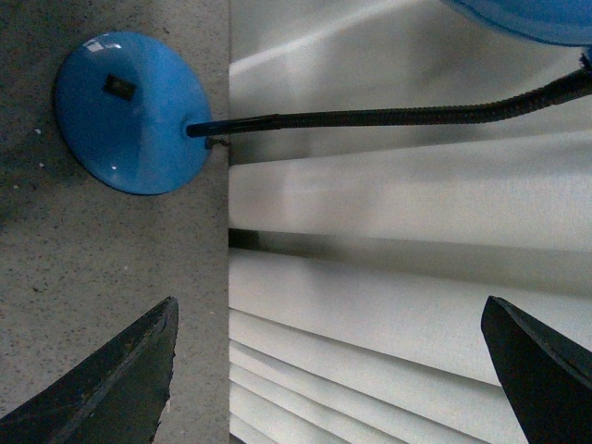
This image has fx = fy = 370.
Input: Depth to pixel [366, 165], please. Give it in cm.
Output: 29.8
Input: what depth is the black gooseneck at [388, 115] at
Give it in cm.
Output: 21.5
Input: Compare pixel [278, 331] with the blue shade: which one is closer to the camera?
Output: blue shade
